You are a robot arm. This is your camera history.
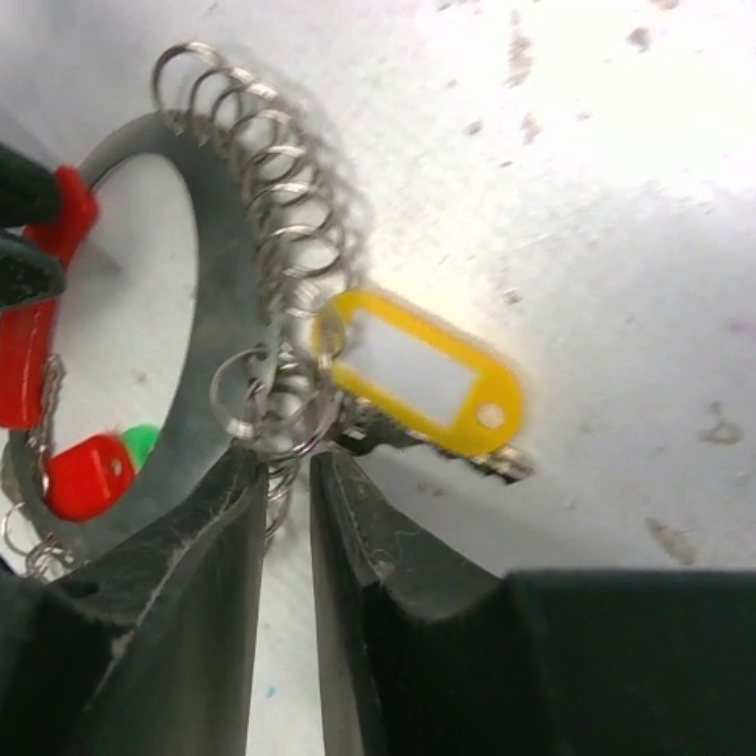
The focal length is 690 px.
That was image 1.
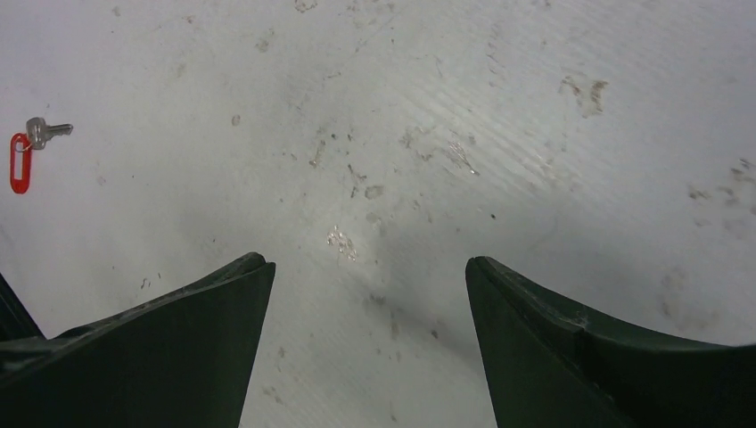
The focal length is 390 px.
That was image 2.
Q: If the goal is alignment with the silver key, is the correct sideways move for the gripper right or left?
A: left
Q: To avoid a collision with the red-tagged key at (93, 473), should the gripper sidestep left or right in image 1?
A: right
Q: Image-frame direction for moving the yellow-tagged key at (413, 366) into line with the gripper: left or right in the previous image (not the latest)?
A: left
